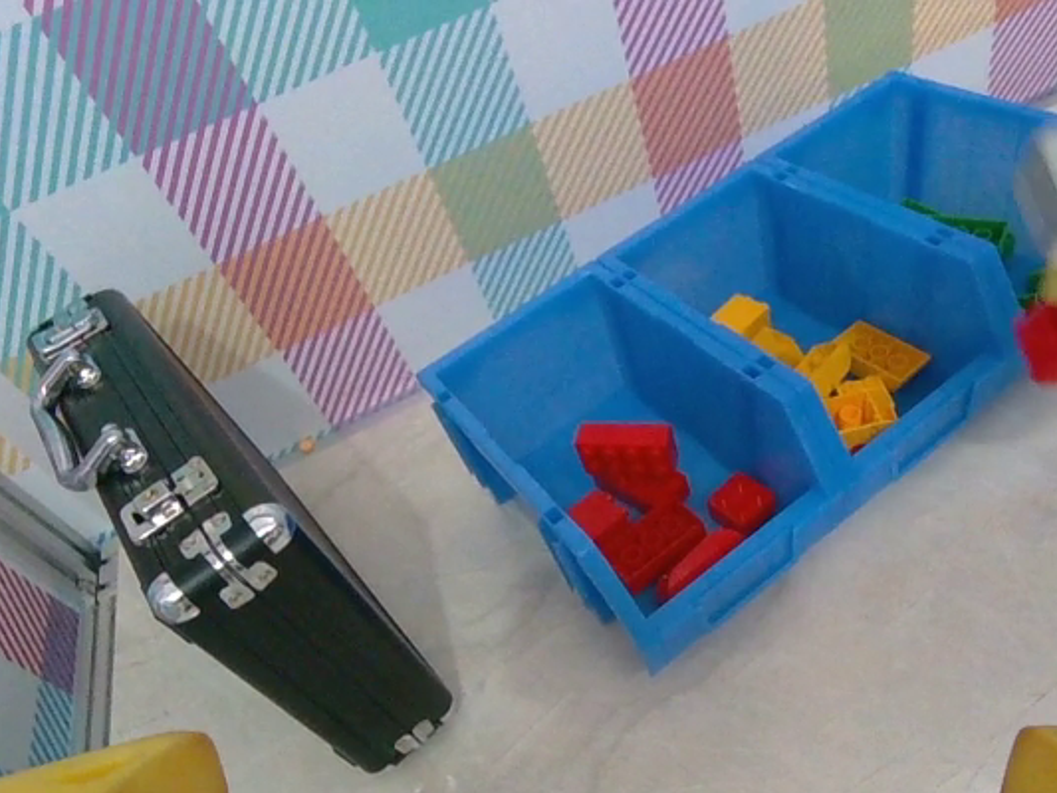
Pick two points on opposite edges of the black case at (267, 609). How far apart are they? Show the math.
True size ≈ 32.3 cm
Endpoints: (44, 325), (389, 763)
Size in pixels = √((389 − 44)² + (763 − 325)²) = 558 px
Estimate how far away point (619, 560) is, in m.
0.494
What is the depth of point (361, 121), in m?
0.555
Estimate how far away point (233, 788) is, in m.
0.487
